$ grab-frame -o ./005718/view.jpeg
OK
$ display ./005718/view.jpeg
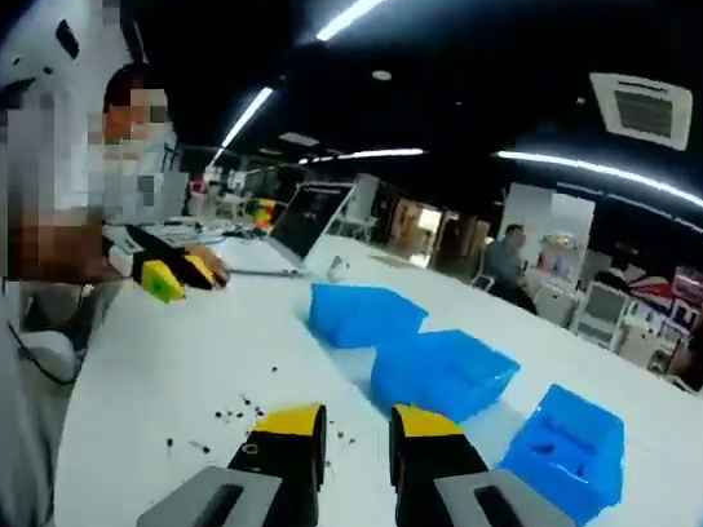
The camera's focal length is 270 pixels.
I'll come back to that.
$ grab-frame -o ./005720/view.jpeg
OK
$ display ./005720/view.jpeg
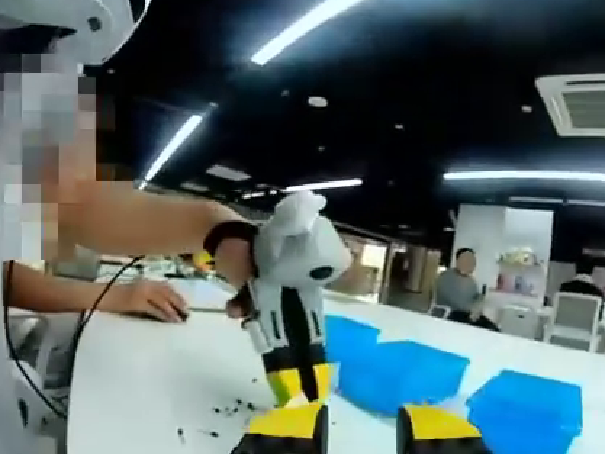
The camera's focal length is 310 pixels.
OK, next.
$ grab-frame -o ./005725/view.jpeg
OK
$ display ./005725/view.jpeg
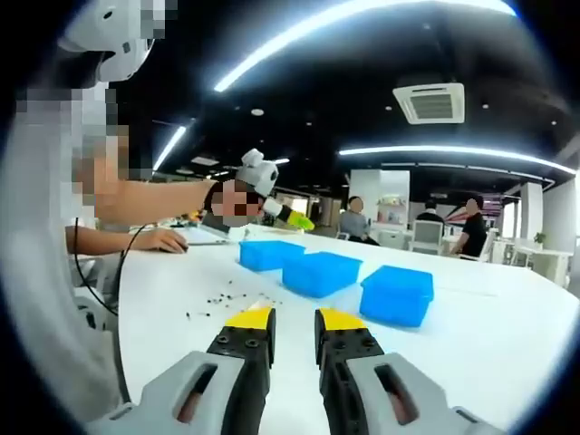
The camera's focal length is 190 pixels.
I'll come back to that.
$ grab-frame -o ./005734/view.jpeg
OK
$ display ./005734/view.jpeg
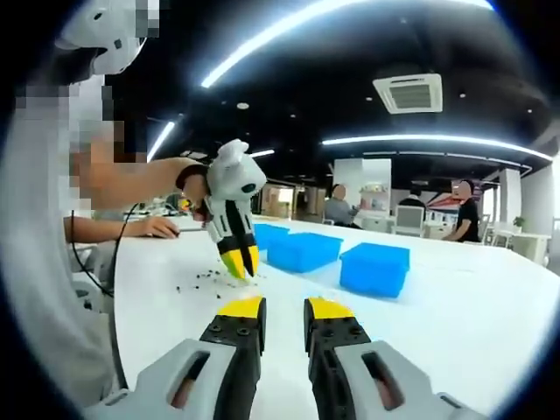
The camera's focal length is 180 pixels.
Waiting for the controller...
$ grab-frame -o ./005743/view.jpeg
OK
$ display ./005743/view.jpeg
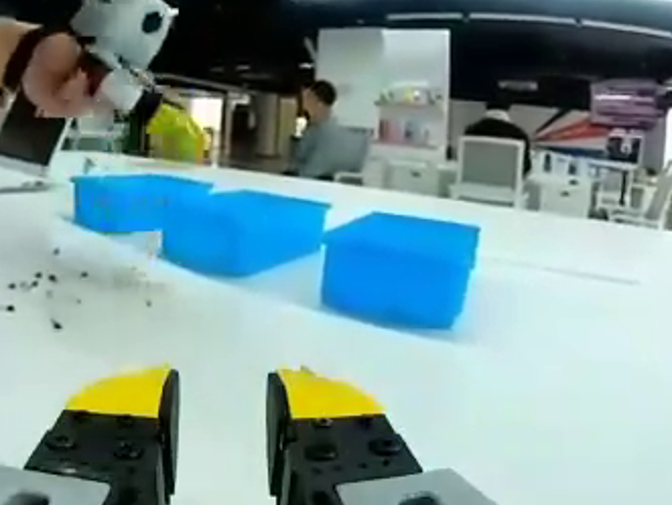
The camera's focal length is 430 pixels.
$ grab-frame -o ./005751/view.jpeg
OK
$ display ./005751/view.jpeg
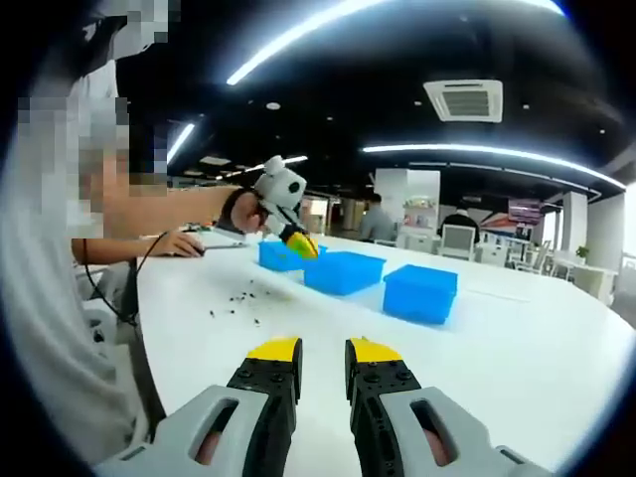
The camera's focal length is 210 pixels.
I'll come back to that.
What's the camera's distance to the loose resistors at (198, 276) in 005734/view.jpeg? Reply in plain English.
Along the camera's viewing axis, the loose resistors at (198, 276) in 005734/view.jpeg is 28 centimeters out.
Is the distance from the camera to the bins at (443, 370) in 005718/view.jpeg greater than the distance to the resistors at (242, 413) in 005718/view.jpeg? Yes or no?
Yes.
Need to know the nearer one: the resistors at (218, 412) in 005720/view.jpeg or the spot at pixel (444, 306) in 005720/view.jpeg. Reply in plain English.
Out of the resistors at (218, 412) in 005720/view.jpeg and the spot at pixel (444, 306) in 005720/view.jpeg, closest to the camera is the resistors at (218, 412) in 005720/view.jpeg.
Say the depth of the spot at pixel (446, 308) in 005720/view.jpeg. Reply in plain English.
The spot at pixel (446, 308) in 005720/view.jpeg has a depth from the camera of 256 centimeters.
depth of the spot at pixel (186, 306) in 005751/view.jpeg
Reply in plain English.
The spot at pixel (186, 306) in 005751/view.jpeg lies at roughly 24 centimeters from the camera.
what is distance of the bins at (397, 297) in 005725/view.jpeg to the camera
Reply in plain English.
Measured from the camera, the bins at (397, 297) in 005725/view.jpeg is 23 centimeters away.
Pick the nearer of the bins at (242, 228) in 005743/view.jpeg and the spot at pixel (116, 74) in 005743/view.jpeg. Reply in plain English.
The bins at (242, 228) in 005743/view.jpeg and the spot at pixel (116, 74) in 005743/view.jpeg differ in depth, and the closer of them is the spot at pixel (116, 74) in 005743/view.jpeg.
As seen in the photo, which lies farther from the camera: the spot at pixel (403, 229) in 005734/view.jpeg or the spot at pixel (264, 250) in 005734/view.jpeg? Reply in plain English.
Of the spot at pixel (403, 229) in 005734/view.jpeg and the spot at pixel (264, 250) in 005734/view.jpeg, the camera is farther from the spot at pixel (403, 229) in 005734/view.jpeg.
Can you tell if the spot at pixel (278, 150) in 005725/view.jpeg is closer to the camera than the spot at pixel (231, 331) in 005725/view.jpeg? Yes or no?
No.
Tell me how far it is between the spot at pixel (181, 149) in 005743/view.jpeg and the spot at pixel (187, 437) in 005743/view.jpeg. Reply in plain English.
The direct distance between the spot at pixel (181, 149) in 005743/view.jpeg and the spot at pixel (187, 437) in 005743/view.jpeg works out to 21 centimeters.
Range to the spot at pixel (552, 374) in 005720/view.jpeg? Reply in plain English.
The z-distance from the camera to the spot at pixel (552, 374) in 005720/view.jpeg is 41 centimeters.
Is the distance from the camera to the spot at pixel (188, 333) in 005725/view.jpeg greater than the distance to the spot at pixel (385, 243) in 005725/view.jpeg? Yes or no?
No.
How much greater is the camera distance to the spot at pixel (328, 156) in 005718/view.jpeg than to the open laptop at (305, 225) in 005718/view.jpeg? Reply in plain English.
Relative to the open laptop at (305, 225) in 005718/view.jpeg, the spot at pixel (328, 156) in 005718/view.jpeg is further back by 432 centimeters.
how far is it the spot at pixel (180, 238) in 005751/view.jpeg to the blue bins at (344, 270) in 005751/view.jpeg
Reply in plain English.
The spot at pixel (180, 238) in 005751/view.jpeg and the blue bins at (344, 270) in 005751/view.jpeg sit about 46 centimeters from each other.
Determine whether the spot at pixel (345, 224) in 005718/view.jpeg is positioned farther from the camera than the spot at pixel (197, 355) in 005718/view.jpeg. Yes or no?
Yes.
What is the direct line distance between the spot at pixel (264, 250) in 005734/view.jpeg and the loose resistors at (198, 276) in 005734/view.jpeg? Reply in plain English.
The Euclidean distance from the spot at pixel (264, 250) in 005734/view.jpeg to the loose resistors at (198, 276) in 005734/view.jpeg measures 23 centimeters.
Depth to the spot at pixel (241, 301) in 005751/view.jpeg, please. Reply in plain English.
In camera coordinates, the spot at pixel (241, 301) in 005751/view.jpeg has a depth of 30 centimeters.
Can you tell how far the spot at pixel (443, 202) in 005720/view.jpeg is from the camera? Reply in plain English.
The camera sees the spot at pixel (443, 202) in 005720/view.jpeg at a depth of 474 centimeters.
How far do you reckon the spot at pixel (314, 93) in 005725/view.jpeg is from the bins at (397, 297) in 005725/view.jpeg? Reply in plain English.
Straight-line distance, the spot at pixel (314, 93) in 005725/view.jpeg to the bins at (397, 297) in 005725/view.jpeg: 284 centimeters.
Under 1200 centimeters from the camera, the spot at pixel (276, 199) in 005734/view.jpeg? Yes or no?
Yes.
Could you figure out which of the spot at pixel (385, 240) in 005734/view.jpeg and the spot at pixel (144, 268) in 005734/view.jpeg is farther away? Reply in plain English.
Of the spot at pixel (385, 240) in 005734/view.jpeg and the spot at pixel (144, 268) in 005734/view.jpeg, the one with the larger depth is the spot at pixel (385, 240) in 005734/view.jpeg.
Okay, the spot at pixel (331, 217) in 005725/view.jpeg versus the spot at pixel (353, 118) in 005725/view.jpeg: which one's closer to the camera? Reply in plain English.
Out of the spot at pixel (331, 217) in 005725/view.jpeg and the spot at pixel (353, 118) in 005725/view.jpeg, closest to the camera is the spot at pixel (353, 118) in 005725/view.jpeg.
